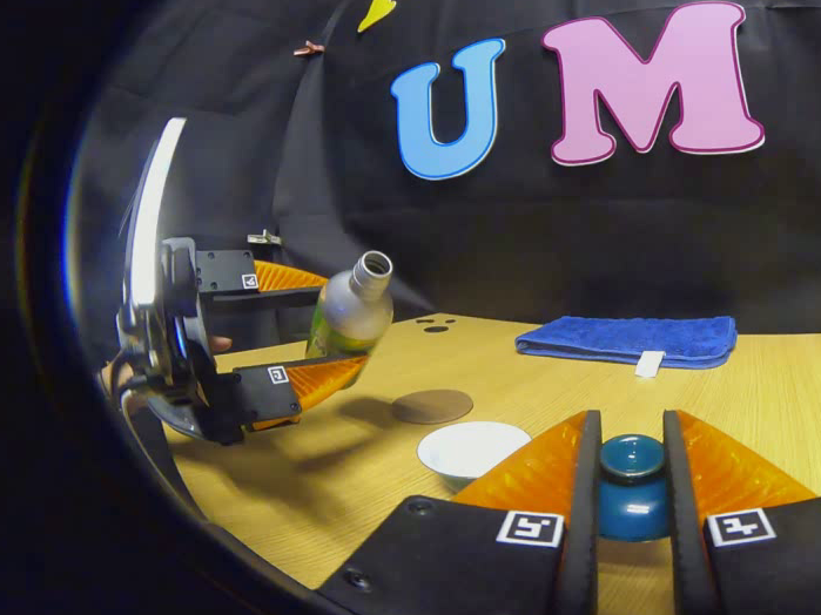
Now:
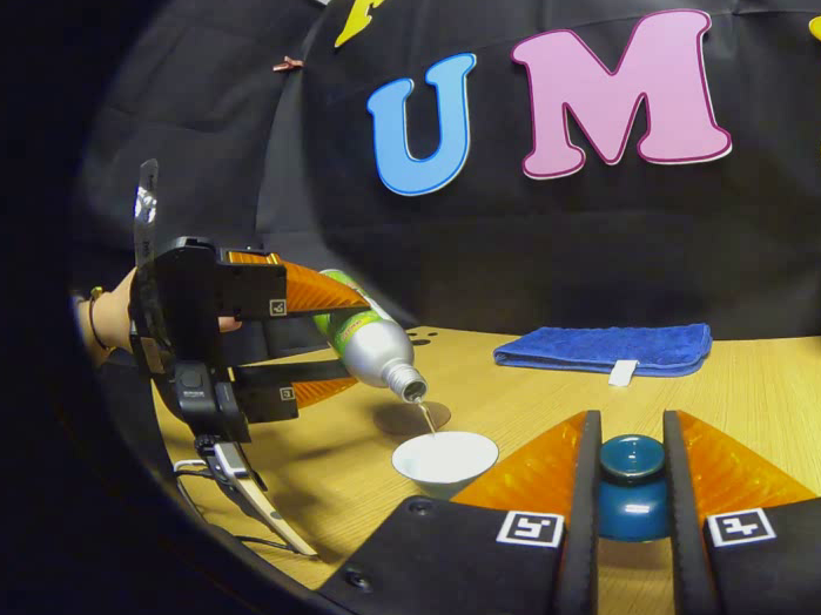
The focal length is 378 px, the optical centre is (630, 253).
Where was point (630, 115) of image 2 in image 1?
[662, 104]
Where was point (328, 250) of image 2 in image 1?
[346, 234]
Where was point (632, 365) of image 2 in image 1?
[658, 356]
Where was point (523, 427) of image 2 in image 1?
[549, 418]
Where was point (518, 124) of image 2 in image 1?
[548, 110]
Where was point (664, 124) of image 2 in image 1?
[696, 114]
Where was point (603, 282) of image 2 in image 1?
[629, 272]
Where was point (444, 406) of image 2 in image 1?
[466, 395]
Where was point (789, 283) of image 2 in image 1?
[816, 278]
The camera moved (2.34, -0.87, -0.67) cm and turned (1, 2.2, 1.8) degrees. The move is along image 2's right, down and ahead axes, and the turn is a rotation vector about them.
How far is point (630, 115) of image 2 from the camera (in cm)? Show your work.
In image 1: (662, 104)
Lens distortion: too large to triangulate
Depth ≈ 60.9 cm
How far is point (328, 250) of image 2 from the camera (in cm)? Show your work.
In image 1: (346, 234)
Lens distortion: too large to triangulate
Depth ≈ 89.8 cm
